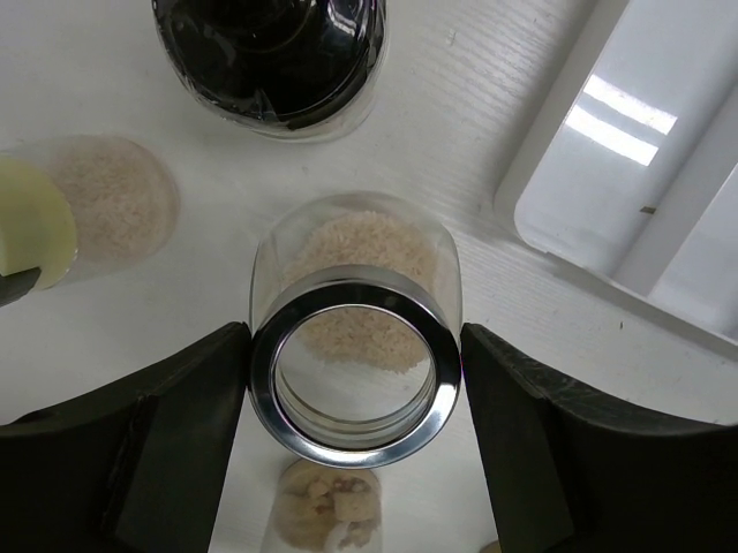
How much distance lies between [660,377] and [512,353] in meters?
0.201

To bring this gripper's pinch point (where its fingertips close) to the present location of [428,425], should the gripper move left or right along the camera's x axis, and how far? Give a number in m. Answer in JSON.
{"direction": "right", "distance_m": 0.024}

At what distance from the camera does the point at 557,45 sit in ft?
0.683

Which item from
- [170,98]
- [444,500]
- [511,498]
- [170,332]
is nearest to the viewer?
[511,498]

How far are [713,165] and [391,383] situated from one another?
0.654ft

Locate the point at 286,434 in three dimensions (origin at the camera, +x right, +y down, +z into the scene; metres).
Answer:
(-0.027, 0.049, 0.144)

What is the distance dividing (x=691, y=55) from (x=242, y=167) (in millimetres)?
219

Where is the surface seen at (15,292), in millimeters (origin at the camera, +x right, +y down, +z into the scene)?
(-111, 3, 139)

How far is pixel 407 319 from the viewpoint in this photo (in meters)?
0.133

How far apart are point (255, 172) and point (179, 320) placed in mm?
93

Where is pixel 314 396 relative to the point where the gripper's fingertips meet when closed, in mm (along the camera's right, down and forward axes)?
(-28, 50, 113)

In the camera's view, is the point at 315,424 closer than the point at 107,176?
Yes

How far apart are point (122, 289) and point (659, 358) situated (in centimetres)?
30.2

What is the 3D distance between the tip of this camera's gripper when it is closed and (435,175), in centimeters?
11.0

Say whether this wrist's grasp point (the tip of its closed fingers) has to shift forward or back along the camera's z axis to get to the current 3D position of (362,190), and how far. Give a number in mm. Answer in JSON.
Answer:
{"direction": "forward", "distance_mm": 78}

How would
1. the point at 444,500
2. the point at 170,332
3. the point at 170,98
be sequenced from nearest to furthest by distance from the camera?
the point at 170,98, the point at 170,332, the point at 444,500

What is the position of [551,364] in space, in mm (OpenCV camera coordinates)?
(103, 47, 257)

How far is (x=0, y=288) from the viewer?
13.2 centimetres

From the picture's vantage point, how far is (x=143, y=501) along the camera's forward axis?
80 millimetres

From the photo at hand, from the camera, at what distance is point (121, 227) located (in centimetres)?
19.5

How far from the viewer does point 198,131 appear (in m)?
0.218

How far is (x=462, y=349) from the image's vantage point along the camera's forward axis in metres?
0.153

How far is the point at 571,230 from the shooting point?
0.758 ft

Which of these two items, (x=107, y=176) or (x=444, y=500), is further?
(x=444, y=500)

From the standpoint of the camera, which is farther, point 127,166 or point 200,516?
point 127,166

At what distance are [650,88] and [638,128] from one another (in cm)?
1.8

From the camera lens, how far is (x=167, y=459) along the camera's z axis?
0.089 metres
